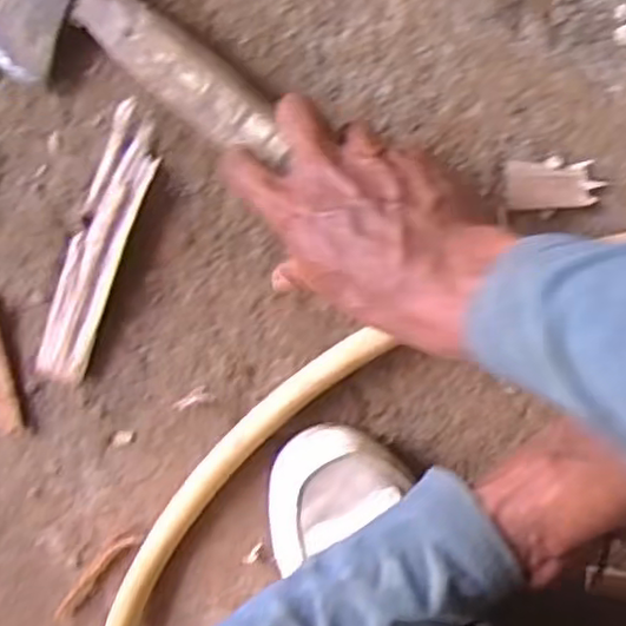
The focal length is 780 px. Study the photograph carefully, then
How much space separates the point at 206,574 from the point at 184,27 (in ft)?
1.15

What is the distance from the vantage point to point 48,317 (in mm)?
492

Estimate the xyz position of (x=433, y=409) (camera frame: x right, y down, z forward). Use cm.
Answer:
(7.5, 6.0, 48.5)

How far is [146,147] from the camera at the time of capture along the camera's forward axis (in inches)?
18.37

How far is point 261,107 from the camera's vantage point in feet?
1.46

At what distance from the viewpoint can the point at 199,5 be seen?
451 mm

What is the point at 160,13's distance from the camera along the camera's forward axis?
45.2 cm

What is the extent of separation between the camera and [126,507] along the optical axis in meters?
0.52

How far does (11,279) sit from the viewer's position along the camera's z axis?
0.50 metres

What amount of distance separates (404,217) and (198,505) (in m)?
0.25

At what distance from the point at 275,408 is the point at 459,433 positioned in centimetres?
11.6

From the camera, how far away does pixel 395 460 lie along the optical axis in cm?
47.3

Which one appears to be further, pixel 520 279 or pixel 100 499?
pixel 100 499

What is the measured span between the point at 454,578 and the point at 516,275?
0.14 meters

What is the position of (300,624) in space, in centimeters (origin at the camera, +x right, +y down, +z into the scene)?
(-0.6, 13.8, 34.9)

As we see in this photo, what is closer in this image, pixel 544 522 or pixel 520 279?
pixel 520 279

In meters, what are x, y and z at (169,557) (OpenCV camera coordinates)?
(-0.093, 0.158, 0.510)

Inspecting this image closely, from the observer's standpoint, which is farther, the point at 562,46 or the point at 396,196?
the point at 562,46

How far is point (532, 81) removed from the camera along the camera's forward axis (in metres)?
0.44

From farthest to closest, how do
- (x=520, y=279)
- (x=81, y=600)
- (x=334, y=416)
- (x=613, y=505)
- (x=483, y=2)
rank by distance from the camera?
(x=81, y=600)
(x=334, y=416)
(x=483, y=2)
(x=613, y=505)
(x=520, y=279)

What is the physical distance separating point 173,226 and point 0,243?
4.44 inches

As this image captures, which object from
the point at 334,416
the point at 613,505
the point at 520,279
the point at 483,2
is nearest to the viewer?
the point at 520,279
